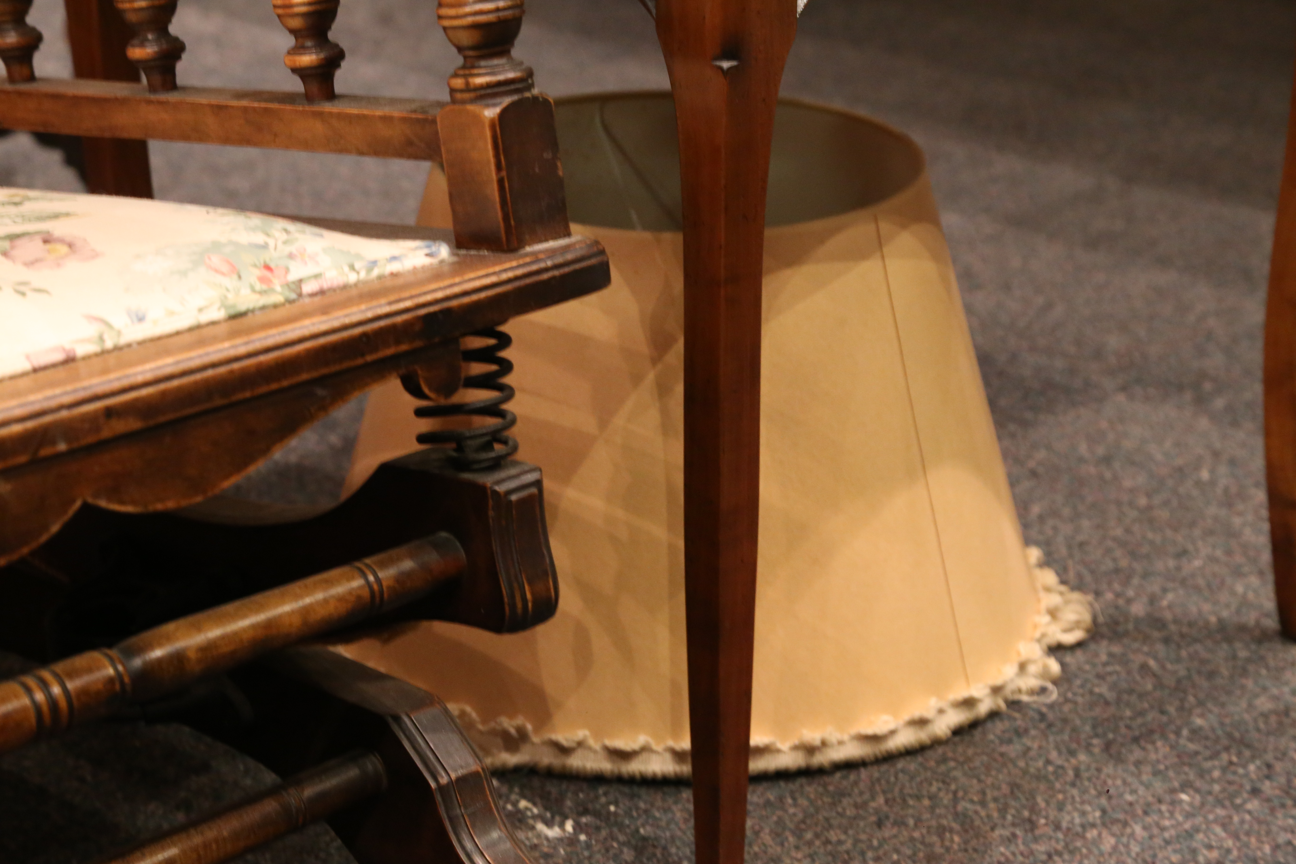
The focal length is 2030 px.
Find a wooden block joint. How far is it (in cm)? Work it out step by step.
Pixel: (503, 174)
Edge pixels: (491, 105), (517, 248)
Apparent span = √((517 - 491)² + (248 - 105)²) = 145 px
Actual span ≈ 6.5 cm
Distance = focal length · actual span / apparent span = 2030 · 6.5 / 145 = 91.0 cm
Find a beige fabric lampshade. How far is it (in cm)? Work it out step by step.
Pixel: (836, 477)
Edge pixels: (686, 772), (805, 104)
Apparent span = √((805 - 686)² + (772 - 104)²) = 679 px
Actual span ≈ 39.9 cm
Distance = focal length · actual span / apparent span = 2030 · 39.9 / 679 = 119.3 cm
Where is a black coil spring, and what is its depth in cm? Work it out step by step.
Pixel: (485, 434)
Edge pixels: (464, 470), (498, 330)
Apparent span = √((498 - 464)² + (470 - 330)²) = 144 px
Actual span ≈ 6.9 cm
Distance = focal length · actual span / apparent span = 2030 · 6.9 / 144 = 97.3 cm
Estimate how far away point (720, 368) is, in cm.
98.7
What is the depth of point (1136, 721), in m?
1.25
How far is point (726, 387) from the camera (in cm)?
99.1
